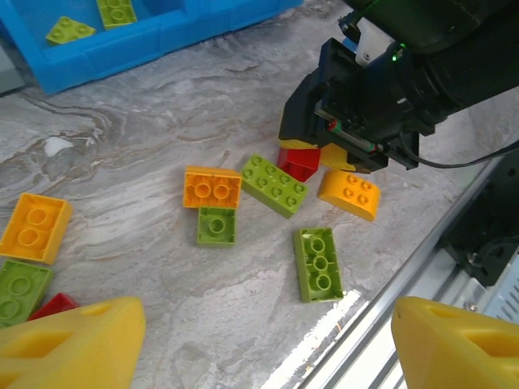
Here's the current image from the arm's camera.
Prompt: Name the object, the orange brick seen at [343, 190] or the blue bin seen at [170, 24], that is farther from the gripper's fingertips.
Response: the blue bin

Prompt: Toward which side of the frame must the lime green brick seen at [265, 181] be moved to get to the orange brick seen at [343, 190]? Say left or right.
Response: right

Prompt: Compared to the lime green brick seen at [265, 181], which way vertically is the blue bin seen at [170, 24] in the image, down or up?
Response: up

Prompt: Is it true that advancing the gripper 14 centimetres would make its fingertips undershoot the lime green brick seen at [265, 181]?
Response: yes

